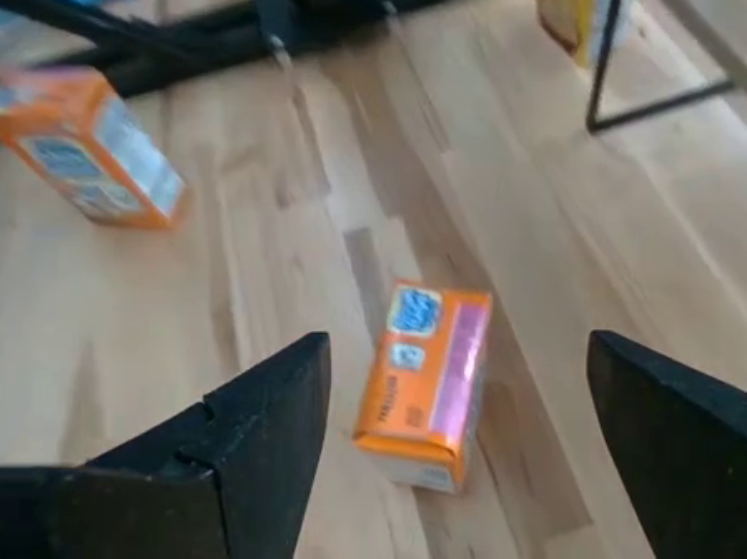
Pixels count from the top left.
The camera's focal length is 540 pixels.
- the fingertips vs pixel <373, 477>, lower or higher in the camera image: higher
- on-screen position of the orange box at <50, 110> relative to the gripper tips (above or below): above
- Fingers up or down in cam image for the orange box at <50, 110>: up
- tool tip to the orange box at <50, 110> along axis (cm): 24
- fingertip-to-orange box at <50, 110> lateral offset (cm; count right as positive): -23
